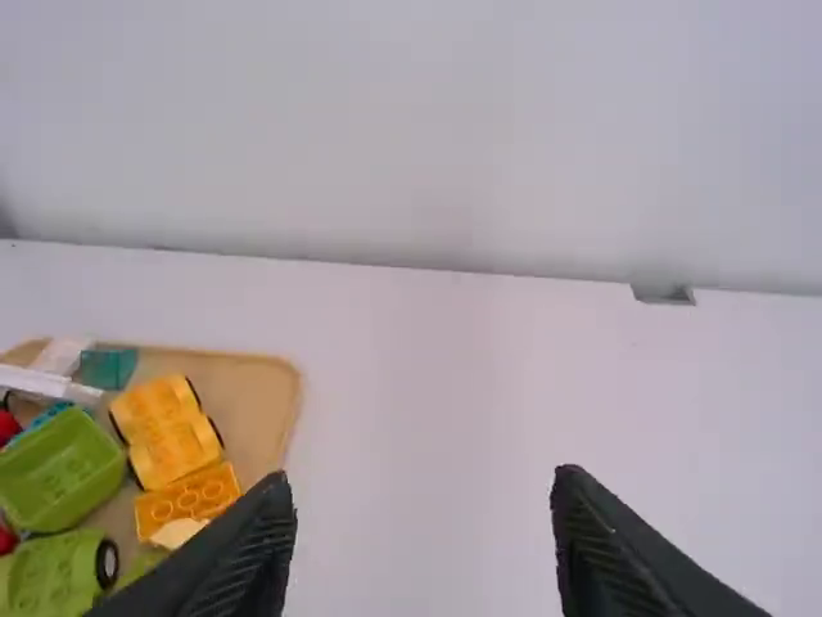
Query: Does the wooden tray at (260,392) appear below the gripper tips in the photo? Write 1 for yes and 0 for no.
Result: 0
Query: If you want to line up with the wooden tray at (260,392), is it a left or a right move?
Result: left
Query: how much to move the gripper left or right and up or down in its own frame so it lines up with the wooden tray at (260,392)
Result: left by 5.5 in, then down by 6.9 in
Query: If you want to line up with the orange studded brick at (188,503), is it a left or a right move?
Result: left
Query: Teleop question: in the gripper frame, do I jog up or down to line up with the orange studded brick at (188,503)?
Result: down
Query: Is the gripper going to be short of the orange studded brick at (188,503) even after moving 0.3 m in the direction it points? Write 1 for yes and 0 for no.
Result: 0
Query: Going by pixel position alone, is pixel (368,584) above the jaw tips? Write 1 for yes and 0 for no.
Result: 0
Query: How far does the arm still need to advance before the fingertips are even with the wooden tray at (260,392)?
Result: 11.2 in
